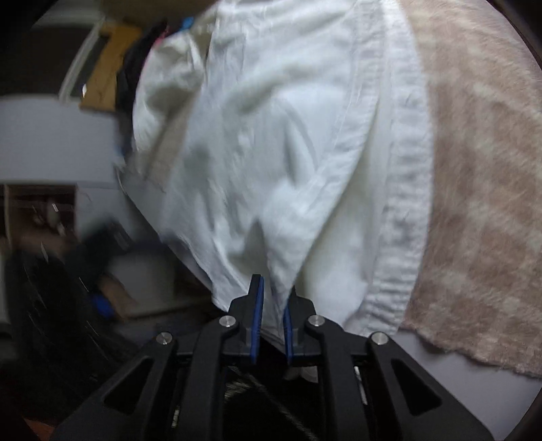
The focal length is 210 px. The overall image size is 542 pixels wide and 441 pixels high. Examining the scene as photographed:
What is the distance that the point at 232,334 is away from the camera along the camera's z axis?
73 mm

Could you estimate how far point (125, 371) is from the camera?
0.146 ft

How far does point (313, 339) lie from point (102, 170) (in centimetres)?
90.8

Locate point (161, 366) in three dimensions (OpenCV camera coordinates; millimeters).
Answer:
(-37, 46, 51)

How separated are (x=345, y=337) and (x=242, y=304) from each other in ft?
0.163

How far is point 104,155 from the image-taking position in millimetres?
582

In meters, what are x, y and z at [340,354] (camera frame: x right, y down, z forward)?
(0.023, 0.042, 0.057)

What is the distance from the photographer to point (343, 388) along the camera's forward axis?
4.4 centimetres

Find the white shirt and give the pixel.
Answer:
[271, 169]

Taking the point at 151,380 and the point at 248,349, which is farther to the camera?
the point at 248,349

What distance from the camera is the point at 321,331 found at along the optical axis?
0.229 ft

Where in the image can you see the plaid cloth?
[484,169]

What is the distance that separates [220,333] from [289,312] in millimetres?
33

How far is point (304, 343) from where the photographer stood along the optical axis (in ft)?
0.226

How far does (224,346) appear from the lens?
0.217 feet

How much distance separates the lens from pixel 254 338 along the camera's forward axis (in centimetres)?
7.2

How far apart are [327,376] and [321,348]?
0.045 feet
